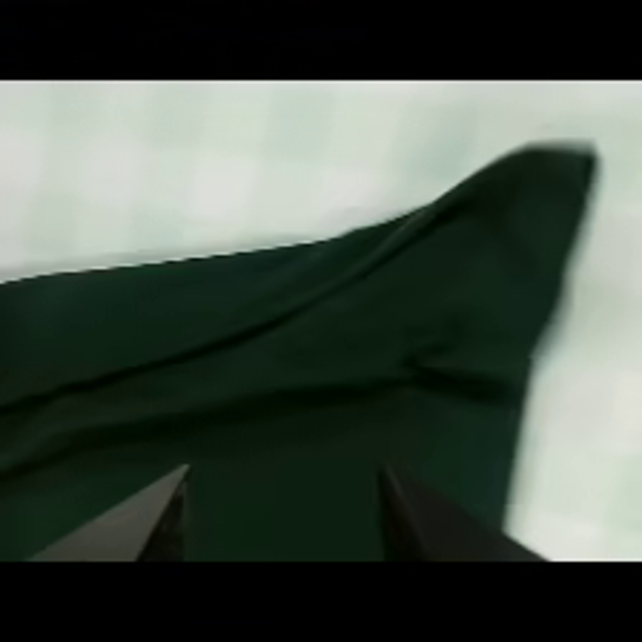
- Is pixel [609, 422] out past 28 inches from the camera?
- No.
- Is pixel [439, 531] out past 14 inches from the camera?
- No.
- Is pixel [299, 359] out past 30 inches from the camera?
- No.
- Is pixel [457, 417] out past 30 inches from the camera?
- No.
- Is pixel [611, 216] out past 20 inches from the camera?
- No.
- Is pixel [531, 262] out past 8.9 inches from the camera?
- Yes.
